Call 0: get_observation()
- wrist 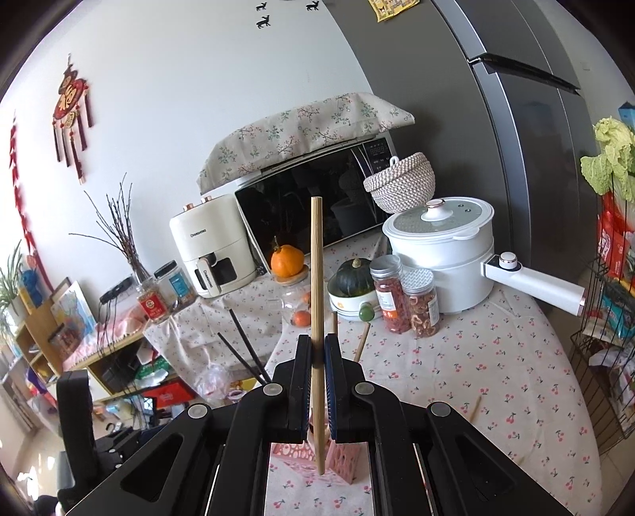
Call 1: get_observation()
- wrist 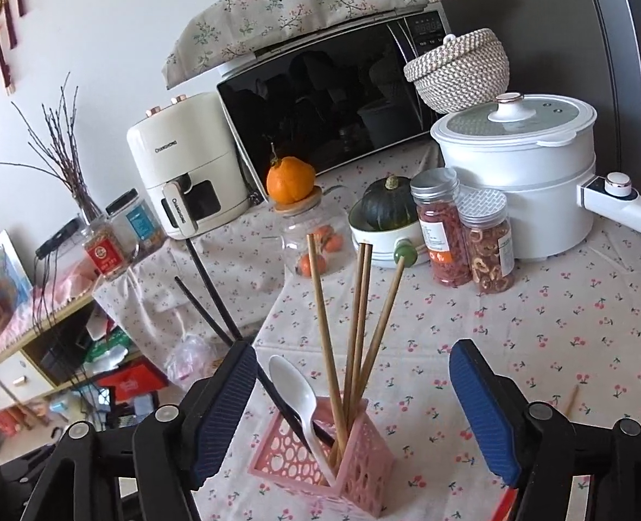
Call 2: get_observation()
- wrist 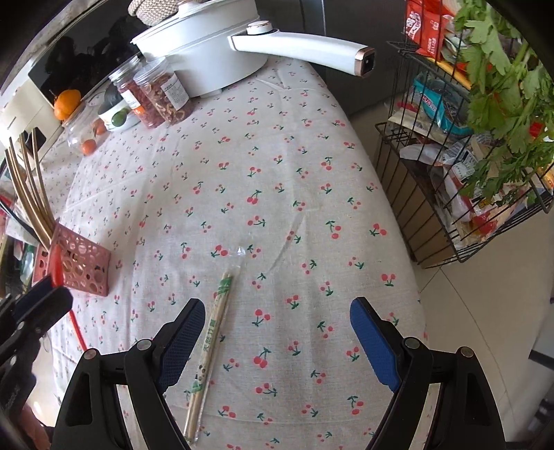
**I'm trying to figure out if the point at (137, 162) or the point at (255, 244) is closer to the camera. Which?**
point at (255, 244)

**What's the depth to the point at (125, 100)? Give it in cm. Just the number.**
23.0

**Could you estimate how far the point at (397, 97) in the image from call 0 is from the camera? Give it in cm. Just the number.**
65.8

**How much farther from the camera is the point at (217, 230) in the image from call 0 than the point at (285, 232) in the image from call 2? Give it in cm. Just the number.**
47.3

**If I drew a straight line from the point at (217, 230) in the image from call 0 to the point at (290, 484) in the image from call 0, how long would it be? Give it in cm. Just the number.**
65.4

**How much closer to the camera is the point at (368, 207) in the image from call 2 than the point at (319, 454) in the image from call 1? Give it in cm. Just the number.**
4.2

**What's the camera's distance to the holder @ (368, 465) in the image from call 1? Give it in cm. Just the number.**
22.0

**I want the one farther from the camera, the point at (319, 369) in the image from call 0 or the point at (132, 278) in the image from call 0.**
point at (132, 278) in the image from call 0

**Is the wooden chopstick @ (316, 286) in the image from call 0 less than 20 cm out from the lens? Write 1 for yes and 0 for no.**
1

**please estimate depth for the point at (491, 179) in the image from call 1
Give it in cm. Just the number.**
33.8

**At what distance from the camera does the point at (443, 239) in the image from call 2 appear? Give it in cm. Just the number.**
28.1

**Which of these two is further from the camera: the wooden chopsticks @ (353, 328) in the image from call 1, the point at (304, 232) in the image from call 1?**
point at (304, 232) in the image from call 1

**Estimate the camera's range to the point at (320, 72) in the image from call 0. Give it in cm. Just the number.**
72.6

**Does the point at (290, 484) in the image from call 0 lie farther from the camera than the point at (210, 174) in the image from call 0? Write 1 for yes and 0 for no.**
0

